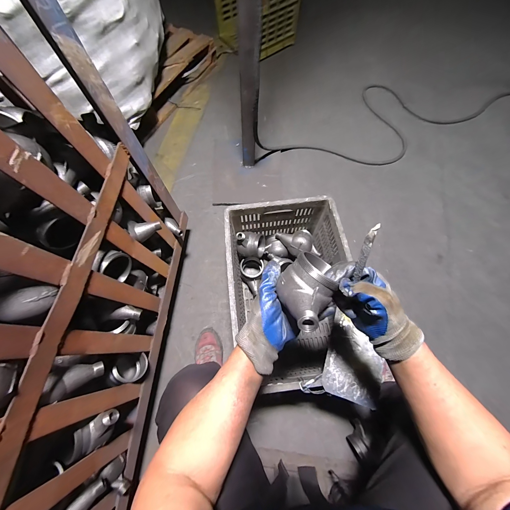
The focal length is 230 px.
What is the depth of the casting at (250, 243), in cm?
76.2
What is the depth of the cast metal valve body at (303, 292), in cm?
32.9
